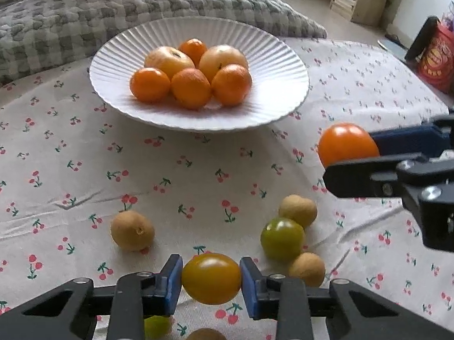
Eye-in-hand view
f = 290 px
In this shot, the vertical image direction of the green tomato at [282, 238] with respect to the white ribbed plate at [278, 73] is down.
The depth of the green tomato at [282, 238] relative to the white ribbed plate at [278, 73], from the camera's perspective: closer.
